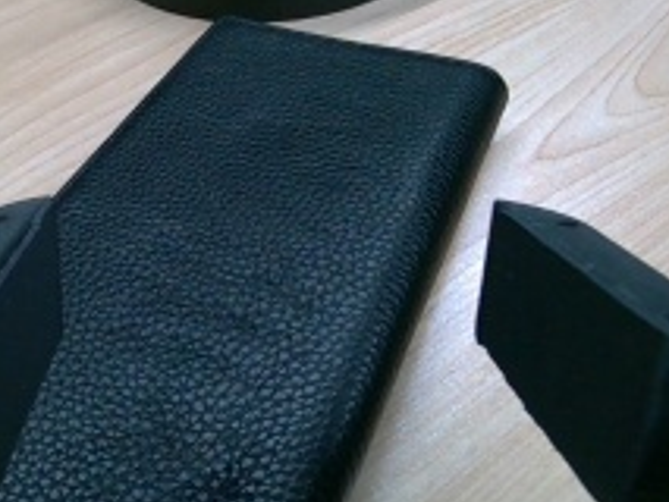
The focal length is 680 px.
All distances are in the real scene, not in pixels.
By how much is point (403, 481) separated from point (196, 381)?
1.86 inches

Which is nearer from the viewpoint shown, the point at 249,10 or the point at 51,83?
the point at 51,83

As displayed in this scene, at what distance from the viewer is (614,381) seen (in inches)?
3.21

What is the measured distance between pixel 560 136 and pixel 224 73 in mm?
102

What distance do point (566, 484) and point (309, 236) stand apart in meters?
0.073

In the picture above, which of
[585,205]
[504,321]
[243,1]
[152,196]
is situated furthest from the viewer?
[243,1]

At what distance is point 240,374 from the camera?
0.139 meters

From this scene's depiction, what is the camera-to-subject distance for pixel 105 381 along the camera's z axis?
0.445ft

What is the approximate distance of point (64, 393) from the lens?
133 millimetres

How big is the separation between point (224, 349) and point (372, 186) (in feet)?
0.188

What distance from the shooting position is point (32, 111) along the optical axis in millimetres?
216

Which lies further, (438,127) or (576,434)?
(438,127)

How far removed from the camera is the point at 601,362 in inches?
3.29

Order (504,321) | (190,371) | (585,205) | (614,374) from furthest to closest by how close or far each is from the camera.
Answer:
(585,205), (190,371), (504,321), (614,374)

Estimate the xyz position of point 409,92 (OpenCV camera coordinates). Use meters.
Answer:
(0.020, -0.045, 0.196)

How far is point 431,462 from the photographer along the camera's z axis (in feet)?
0.492

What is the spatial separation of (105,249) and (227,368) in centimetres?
4.4

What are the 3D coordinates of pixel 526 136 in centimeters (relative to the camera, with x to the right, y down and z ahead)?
(5.6, -3.5, 21.6)

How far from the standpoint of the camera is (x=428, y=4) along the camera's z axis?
261 millimetres

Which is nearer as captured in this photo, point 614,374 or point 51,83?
point 614,374

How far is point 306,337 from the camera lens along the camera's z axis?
145mm

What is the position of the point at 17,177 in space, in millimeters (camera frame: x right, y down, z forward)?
(-97, -22, 196)

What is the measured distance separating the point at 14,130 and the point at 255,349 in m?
0.126
